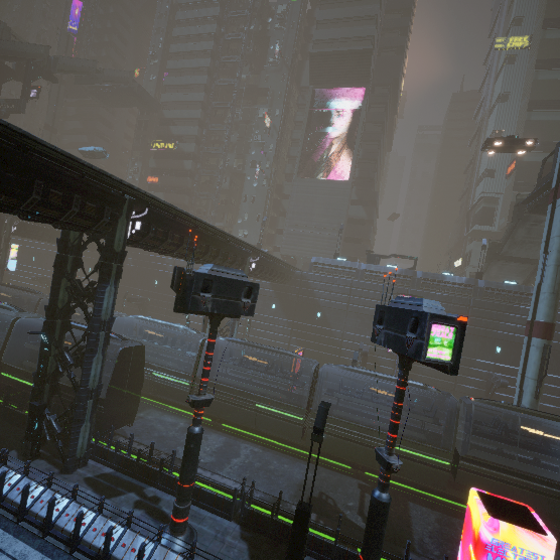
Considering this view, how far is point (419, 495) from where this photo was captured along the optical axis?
18.2 m

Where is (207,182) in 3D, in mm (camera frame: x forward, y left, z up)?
(58452, 13016, 17408)

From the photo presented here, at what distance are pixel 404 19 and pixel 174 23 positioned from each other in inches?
1665

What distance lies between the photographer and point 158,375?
23.2m

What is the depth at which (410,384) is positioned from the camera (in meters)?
19.2

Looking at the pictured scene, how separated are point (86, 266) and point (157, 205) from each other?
41.3m

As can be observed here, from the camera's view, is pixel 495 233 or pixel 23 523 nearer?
pixel 23 523

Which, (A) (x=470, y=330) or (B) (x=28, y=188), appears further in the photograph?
(A) (x=470, y=330)

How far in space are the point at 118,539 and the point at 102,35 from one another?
88187 mm

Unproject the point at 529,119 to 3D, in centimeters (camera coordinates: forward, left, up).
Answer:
(4823, -3620, 2329)

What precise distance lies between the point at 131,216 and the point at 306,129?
46.8 meters

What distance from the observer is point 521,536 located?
16.4 metres

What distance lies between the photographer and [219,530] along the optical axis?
38.2 feet

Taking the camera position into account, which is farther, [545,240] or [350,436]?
[545,240]

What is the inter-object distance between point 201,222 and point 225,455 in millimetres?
13729

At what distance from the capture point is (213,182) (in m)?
58.1

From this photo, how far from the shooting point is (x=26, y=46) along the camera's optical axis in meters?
39.5

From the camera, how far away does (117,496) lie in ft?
40.7

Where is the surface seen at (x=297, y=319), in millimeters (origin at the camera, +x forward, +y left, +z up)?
(38541, -2074, -4812)

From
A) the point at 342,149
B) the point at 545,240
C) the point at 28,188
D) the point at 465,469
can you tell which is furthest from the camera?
the point at 342,149

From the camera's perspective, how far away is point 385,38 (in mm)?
52678

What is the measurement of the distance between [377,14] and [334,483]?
58185mm

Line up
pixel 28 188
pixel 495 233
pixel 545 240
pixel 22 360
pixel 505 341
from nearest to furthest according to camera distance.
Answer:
pixel 28 188 → pixel 22 360 → pixel 545 240 → pixel 505 341 → pixel 495 233
